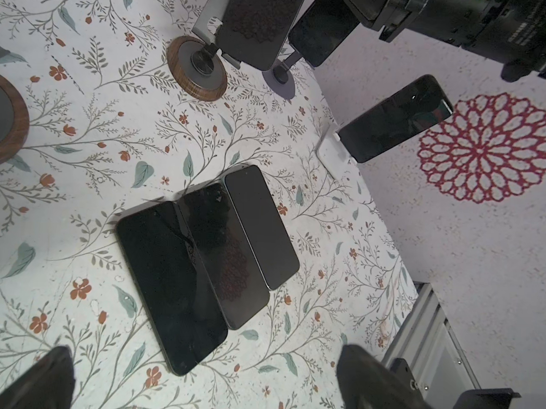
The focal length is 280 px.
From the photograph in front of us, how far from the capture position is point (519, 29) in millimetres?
277

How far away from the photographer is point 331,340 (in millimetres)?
413

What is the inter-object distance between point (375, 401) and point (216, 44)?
346 millimetres

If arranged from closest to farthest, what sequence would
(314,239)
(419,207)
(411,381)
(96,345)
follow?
1. (96,345)
2. (314,239)
3. (411,381)
4. (419,207)

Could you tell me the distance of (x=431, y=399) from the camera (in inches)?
21.21

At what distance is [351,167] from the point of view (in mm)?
602

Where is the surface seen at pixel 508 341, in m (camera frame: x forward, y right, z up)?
(0.633, 0.414, -0.233)

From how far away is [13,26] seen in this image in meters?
0.223

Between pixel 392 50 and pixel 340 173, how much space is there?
0.795ft

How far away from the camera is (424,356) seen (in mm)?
567

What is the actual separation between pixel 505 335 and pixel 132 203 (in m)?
0.701

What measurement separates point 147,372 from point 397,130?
472 millimetres

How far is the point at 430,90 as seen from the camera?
1.520 ft

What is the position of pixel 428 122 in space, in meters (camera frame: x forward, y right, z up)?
(0.485, 0.223, 0.116)

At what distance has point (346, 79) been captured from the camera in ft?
2.131

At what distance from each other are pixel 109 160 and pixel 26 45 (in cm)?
13.0

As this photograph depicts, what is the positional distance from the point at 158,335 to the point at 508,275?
2.017 feet

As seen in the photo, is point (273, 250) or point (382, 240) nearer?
point (273, 250)

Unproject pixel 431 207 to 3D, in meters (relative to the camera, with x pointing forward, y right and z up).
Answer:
(0.634, 0.294, -0.005)

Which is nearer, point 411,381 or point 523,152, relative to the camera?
point 411,381

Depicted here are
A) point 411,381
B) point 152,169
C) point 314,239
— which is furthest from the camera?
point 411,381

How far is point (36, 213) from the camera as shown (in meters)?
0.200

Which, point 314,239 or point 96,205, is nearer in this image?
point 96,205
